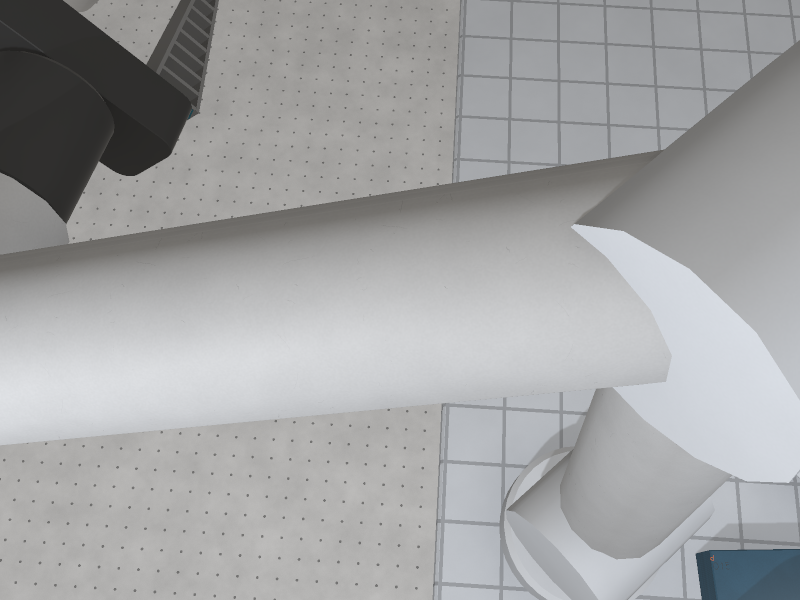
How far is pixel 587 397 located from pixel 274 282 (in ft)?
1.48

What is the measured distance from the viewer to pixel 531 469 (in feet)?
1.91

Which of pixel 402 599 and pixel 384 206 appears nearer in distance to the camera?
pixel 384 206

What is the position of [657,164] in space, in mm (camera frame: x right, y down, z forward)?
(65, -34, 212)

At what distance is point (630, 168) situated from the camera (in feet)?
0.72

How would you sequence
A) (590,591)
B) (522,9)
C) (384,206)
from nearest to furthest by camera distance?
1. (384,206)
2. (590,591)
3. (522,9)

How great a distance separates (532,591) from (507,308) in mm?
408

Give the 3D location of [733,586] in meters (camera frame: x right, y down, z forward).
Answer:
(0.223, 0.191, 0.559)

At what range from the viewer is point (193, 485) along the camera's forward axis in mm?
1223

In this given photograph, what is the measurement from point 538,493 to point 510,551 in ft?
0.29

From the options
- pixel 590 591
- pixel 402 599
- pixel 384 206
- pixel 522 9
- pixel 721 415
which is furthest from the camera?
pixel 402 599

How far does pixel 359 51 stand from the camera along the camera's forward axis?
1.51 m

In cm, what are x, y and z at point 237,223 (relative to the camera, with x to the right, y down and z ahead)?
(-4.9, -2.3, 25.1)

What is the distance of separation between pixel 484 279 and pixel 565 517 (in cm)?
29.8

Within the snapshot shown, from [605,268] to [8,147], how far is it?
0.750 ft

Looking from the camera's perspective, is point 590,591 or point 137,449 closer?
point 590,591

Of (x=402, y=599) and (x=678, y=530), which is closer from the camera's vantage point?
(x=678, y=530)

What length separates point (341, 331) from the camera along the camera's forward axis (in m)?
0.22

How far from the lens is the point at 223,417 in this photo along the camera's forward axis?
25.1 centimetres

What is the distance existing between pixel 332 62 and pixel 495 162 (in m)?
0.87

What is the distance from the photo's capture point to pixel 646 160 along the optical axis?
0.22 meters

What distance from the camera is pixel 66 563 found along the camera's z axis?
3.880 feet

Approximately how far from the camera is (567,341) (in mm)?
214
